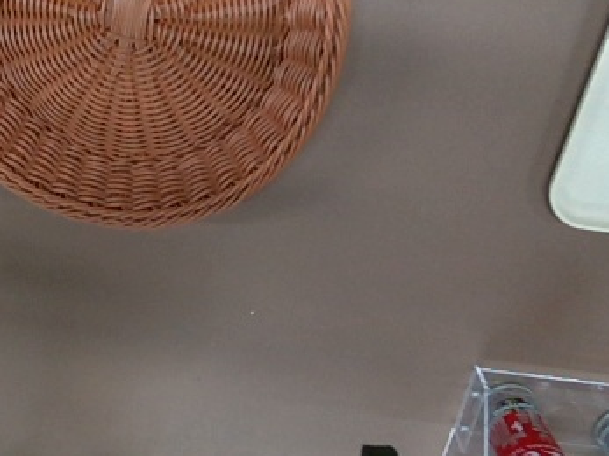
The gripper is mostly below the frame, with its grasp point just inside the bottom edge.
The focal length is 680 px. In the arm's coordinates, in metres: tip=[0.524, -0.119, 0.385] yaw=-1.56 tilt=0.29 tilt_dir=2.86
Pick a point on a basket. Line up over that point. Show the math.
Basket: pixel (123, 9)
Spot straight below the gripper: (238, 90)
Gap right in the image ~ -0.080 m
Gap up in the image ~ 0.057 m
Image right, in the arm's axes = (cos(yaw), sin(yaw)) = (cos(-1.56), sin(-1.56)) = (0.011, -1.000)
Image up, in the arm's axes = (-sin(yaw), cos(yaw)) = (1.000, 0.011)
Move = gap right * image right + gap up * image up = -0.080 * (0.011, -1.000) + 0.057 * (1.000, 0.011) = (0.056, 0.081) m
Goal = tip + move = (0.524, -0.119) + (0.056, 0.081) = (0.580, -0.038) m
Distance to move = sqrt(0.056**2 + 0.081**2) = 0.098 m
Already lined up (within 0.02 m)? 0.098 >= 0.02, so no
